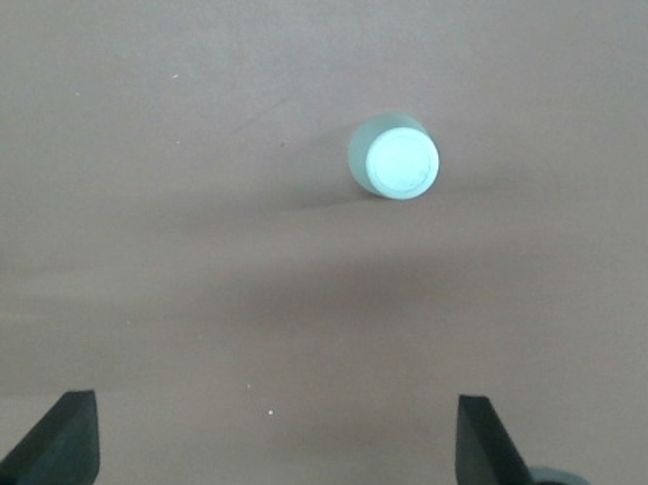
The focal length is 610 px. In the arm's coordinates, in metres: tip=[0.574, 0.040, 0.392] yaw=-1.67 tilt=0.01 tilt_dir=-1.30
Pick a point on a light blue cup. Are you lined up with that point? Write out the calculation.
Light blue cup: at (391, 153)
Going straight down, the gripper lands at: (305, 204)
Gap right in the picture ≈ 0.065 m
Gap up in the picture ≈ 0.052 m
Picture right, in the arm's axes = (cos(yaw), sin(yaw)) = (cos(-1.67), sin(-1.67)) = (-0.099, -0.995)
Picture up, in the arm's axes = (-sin(yaw), cos(yaw)) = (0.995, -0.099)
Move = gap right × picture right + gap up × picture up = 0.065 × (-0.099, -0.995) + 0.052 × (0.995, -0.099) = (0.045, -0.070) m
Goal = tip + move = (0.574, 0.040) + (0.045, -0.070) = (0.619, -0.030) m
Length of the move = √(0.045² + (-0.070)²) = 0.083 m
Lined up (within 0.02 m)? 0.083 ≥ 0.02, so no
